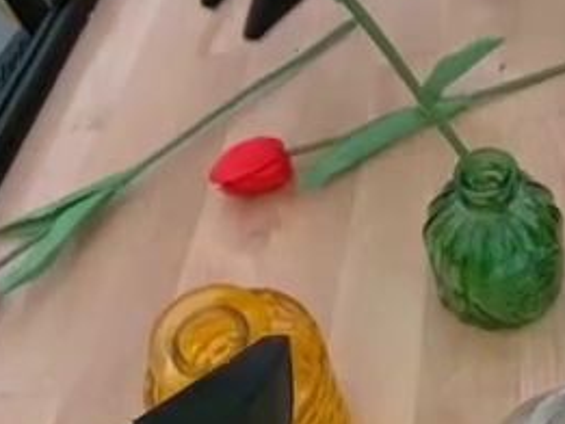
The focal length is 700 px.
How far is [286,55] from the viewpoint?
502 millimetres

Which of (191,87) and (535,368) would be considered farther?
(191,87)

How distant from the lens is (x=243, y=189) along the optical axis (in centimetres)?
41.2

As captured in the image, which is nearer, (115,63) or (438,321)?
(438,321)

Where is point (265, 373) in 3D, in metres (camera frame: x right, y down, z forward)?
(-0.002, 0.021, 0.090)

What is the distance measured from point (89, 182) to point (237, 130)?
0.336 feet

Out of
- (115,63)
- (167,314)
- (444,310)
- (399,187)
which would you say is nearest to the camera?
(167,314)

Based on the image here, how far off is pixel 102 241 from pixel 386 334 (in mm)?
193

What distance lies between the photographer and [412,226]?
379 mm

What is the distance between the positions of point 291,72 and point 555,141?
0.188 m

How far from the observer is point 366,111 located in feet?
1.458

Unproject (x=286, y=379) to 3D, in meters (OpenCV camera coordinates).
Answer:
(0.001, 0.023, 0.096)

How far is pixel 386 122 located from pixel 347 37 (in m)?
0.106

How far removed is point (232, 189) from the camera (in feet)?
1.354

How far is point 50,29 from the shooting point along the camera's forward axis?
1.913 ft

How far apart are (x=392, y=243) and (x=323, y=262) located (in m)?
0.039

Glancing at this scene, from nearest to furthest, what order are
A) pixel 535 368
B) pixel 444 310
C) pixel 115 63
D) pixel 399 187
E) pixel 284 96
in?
pixel 535 368 → pixel 444 310 → pixel 399 187 → pixel 284 96 → pixel 115 63

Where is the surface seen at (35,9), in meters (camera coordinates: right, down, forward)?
(-0.203, -0.168, 0.627)

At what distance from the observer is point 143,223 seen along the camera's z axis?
1.453ft

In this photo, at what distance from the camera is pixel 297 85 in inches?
18.85

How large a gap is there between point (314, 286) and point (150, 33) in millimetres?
287

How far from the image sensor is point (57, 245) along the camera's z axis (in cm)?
43.8
